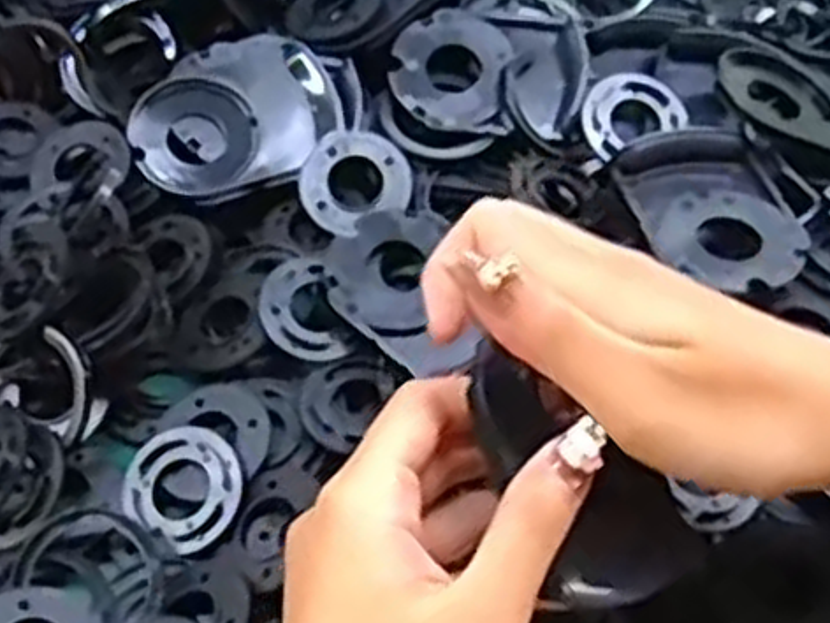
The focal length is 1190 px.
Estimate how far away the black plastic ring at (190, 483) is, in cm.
41.9
